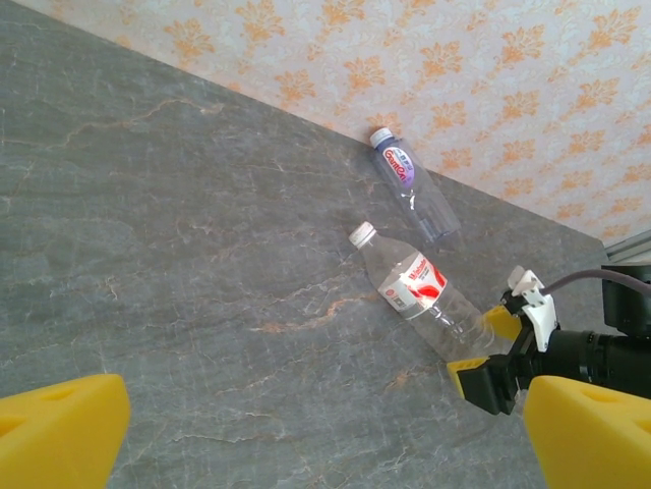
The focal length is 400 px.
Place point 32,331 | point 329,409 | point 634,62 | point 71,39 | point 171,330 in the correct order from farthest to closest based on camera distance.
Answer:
1. point 634,62
2. point 71,39
3. point 329,409
4. point 171,330
5. point 32,331

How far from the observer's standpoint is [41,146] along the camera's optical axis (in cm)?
38.2

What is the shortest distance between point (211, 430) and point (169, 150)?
11.60 inches

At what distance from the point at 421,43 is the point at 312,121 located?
0.582 ft

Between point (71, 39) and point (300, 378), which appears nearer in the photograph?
point (300, 378)

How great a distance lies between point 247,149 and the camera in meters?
0.50

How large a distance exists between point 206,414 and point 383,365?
0.665ft

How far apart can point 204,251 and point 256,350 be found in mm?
115

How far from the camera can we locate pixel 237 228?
0.44 metres

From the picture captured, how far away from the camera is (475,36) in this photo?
467 mm

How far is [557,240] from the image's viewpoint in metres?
0.75

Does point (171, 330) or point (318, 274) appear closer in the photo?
point (171, 330)

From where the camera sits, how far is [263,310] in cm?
41.7

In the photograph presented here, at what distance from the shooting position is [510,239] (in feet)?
2.23

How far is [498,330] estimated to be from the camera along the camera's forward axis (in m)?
0.50

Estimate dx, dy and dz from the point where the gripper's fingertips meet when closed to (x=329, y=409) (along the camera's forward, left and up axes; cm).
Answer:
(31.0, -0.7, -13.1)

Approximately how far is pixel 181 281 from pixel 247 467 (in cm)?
17.9

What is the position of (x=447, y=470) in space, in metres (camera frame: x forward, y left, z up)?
(0.435, -0.139, -0.246)

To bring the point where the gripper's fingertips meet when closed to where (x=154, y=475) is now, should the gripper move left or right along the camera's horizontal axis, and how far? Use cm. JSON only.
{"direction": "left", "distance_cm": 13.3}

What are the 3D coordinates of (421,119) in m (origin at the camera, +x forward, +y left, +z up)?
(0.579, -0.147, 0.182)

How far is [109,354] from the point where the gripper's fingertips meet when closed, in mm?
306

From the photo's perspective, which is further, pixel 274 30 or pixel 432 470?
pixel 274 30

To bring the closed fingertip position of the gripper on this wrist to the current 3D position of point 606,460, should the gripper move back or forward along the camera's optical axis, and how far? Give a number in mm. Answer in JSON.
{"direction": "back", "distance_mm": 25}

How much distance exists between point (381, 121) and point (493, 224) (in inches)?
10.58

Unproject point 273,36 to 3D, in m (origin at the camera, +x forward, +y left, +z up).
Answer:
(0.477, 0.057, 0.251)

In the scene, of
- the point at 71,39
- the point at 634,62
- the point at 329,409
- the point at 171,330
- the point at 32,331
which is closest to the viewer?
the point at 32,331

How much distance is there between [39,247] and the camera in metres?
0.34
